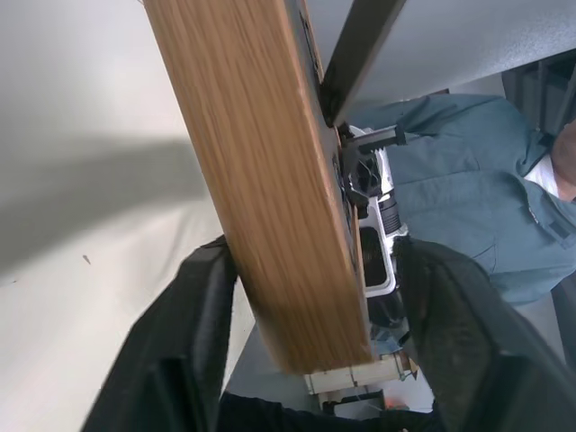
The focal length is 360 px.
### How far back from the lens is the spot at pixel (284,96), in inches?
2.9

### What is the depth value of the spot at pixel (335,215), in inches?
3.1

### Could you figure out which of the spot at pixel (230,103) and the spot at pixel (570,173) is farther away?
spot at pixel (570,173)

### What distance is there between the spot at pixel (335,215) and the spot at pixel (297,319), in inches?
1.1

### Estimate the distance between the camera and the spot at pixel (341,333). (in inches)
3.4

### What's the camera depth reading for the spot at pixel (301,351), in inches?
3.5

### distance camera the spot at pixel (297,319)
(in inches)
3.4

